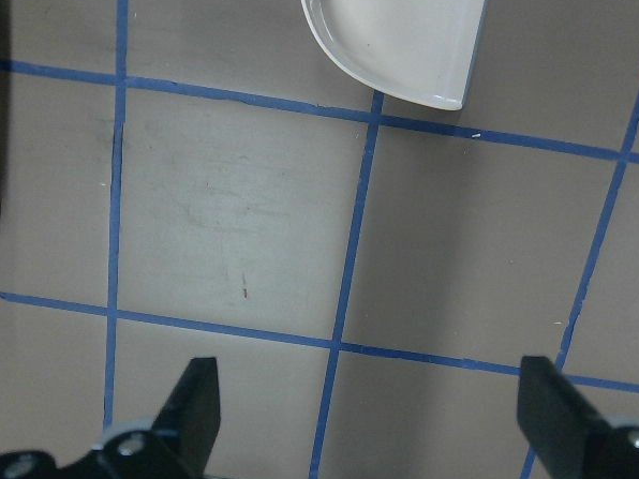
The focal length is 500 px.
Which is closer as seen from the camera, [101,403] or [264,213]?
[264,213]

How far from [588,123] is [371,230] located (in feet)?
0.732

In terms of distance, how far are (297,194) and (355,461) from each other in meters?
0.318

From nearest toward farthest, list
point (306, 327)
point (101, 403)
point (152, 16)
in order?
point (152, 16) < point (306, 327) < point (101, 403)

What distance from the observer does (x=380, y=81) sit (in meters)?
0.449

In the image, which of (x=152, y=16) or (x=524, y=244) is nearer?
(x=152, y=16)

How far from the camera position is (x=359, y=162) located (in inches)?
18.81

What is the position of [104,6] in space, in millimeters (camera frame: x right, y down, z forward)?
(-191, -207, 450)

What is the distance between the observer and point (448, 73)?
44.7cm

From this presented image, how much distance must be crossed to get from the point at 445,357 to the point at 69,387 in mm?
417

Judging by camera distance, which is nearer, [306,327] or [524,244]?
[524,244]

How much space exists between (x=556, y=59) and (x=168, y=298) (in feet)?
1.444

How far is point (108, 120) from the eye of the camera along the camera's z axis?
0.480 metres

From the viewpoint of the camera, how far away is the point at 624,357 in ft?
1.710

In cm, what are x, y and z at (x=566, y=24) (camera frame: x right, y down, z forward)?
(21.6, -18.9, 43.1)

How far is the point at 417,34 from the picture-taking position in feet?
1.445

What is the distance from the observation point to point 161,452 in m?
0.095

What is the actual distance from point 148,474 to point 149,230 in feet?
1.475

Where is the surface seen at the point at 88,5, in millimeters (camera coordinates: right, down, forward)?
(-206, -208, 451)

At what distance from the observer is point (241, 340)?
21.22 inches

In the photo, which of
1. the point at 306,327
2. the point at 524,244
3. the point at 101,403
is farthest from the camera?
the point at 101,403

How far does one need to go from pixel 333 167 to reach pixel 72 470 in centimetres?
40.4

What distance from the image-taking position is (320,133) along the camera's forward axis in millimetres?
472
